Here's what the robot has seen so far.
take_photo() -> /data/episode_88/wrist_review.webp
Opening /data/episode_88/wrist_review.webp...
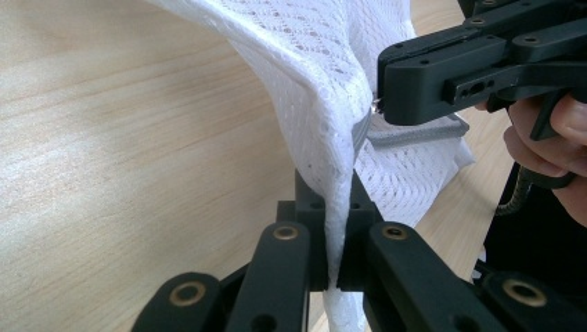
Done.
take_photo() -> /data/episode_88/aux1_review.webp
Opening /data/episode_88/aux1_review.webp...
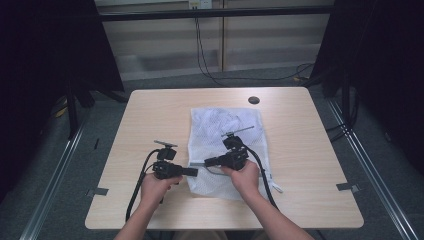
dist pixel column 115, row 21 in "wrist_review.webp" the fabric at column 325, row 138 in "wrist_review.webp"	9.9 cm
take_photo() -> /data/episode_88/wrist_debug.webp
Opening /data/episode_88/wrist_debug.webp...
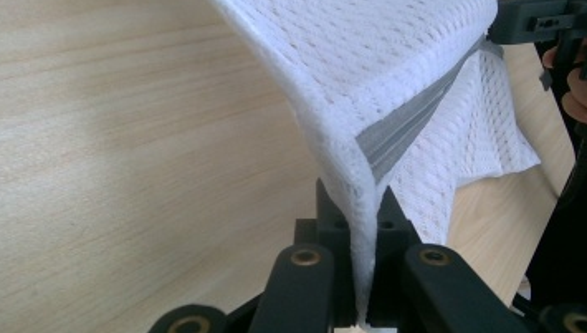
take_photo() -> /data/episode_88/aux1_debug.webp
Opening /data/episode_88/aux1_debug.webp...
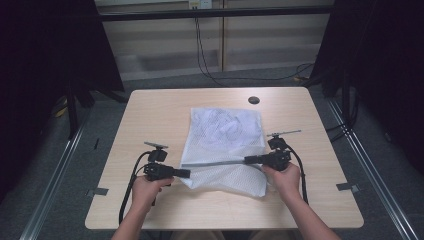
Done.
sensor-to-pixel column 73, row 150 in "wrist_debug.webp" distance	11.1 cm
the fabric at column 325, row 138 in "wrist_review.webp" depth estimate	8.2 cm
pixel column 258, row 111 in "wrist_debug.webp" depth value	15.7 cm
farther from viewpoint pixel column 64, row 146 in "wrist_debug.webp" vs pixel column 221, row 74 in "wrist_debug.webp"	pixel column 221, row 74 in "wrist_debug.webp"
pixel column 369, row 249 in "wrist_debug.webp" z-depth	8.0 cm
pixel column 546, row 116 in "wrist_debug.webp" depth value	42.9 cm
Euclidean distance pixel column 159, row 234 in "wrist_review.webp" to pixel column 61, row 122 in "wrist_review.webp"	5.0 cm
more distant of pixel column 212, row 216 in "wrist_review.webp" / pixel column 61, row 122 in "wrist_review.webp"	pixel column 212, row 216 in "wrist_review.webp"
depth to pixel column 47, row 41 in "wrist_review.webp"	10.1 cm
